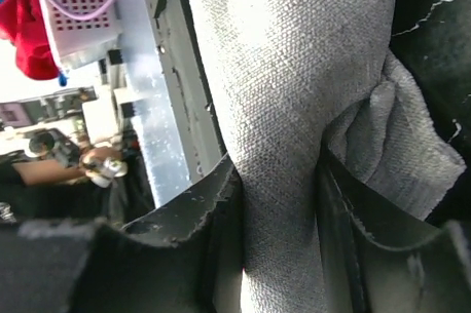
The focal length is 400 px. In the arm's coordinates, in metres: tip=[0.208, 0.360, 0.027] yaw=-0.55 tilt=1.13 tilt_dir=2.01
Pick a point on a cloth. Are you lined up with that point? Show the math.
Cloth: pixel (302, 71)
Going straight down, the gripper lands at: (327, 139)
Offset right in the image ~ 0.034 m (measured in the arm's xy plane; from this camera angle, the point appears left of the landing spot)
Offset up in the image ~ 0.041 m
Image right, in the arm's axes = (cos(yaw), sin(yaw)) = (cos(-0.55), sin(-0.55)) = (0.853, -0.523)
Image up, in the arm's axes = (-sin(yaw), cos(yaw)) = (0.523, 0.853)
Move = offset right * image right + offset up * image up = 0.034 * (0.853, -0.523) + 0.041 * (0.523, 0.853) = (0.050, 0.017) m
Goal = tip + move = (0.208, 0.360) + (0.050, 0.017) = (0.258, 0.377) m
Distance to move = sqrt(0.050**2 + 0.017**2) = 0.053 m
Lined up (within 0.02 m)? 0.053 >= 0.02, so no
